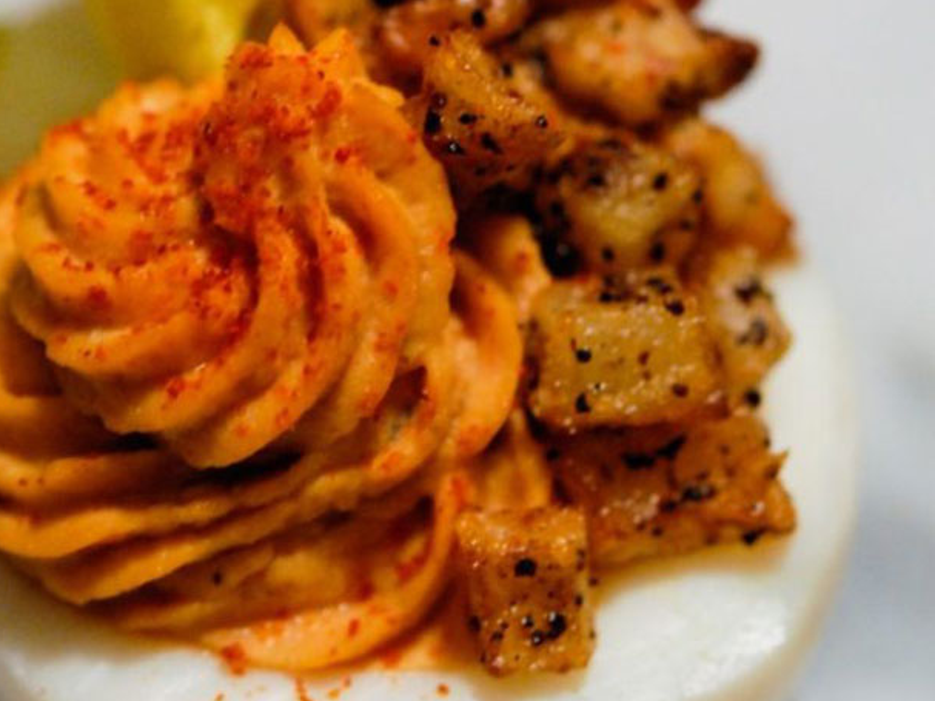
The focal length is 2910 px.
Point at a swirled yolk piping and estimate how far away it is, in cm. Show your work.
Location: (227, 359)
Endpoints: (231, 57), (247, 655)
Size in the image = sqrt((247 - 231)**2 + (655 - 57)**2) = 598 px
Actual size ~ 2.5 cm
Depth = focal length * actual size / size in the image = 2910 * 2.5 / 598 = 12.2 cm
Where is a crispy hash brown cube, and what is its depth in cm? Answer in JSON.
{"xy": [673, 487], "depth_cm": 12.4}
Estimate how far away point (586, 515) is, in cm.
12.3
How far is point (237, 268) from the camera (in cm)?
12.0
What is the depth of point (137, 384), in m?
0.120
